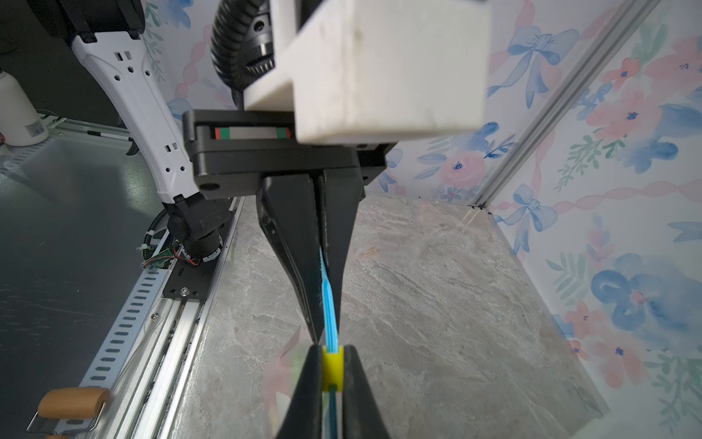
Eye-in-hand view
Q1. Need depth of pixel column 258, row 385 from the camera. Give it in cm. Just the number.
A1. 36.5

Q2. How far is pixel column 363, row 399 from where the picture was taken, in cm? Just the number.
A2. 6.7

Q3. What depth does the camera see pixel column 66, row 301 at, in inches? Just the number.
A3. 15.1

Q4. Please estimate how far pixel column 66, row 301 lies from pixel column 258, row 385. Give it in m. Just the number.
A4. 0.325

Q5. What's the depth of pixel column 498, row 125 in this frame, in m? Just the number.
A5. 0.650

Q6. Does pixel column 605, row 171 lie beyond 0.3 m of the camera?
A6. Yes

